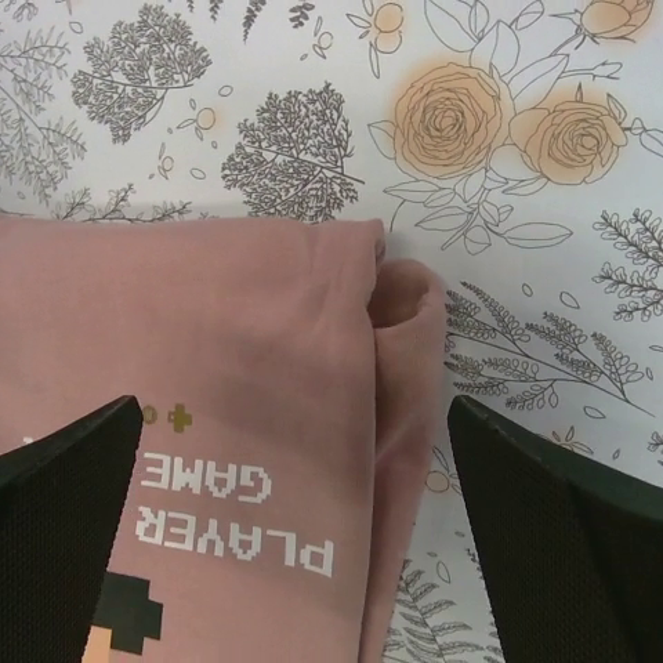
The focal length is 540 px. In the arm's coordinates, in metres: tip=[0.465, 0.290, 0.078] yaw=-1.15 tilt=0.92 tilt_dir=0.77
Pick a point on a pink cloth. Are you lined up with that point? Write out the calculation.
Pink cloth: pixel (265, 339)
Spot straight below the gripper: (334, 393)
Error right in the image ≈ -0.025 m
Error up in the image ≈ 0.018 m
Image right, in the arm's axes = (cos(yaw), sin(yaw)) = (cos(-1.15), sin(-1.15)) = (0.408, -0.913)
Image up, in the arm's axes = (-sin(yaw), cos(yaw)) = (0.913, 0.408)
Move = error right × image right + error up × image up = -0.025 × (0.408, -0.913) + 0.018 × (0.913, 0.408) = (0.006, 0.030) m
Goal = tip + move = (0.465, 0.290) + (0.006, 0.030) = (0.471, 0.320) m
Length of the move = √(0.006² + 0.030²) = 0.031 m
Lined up (within 0.02 m)? 0.031 ≥ 0.02, so no
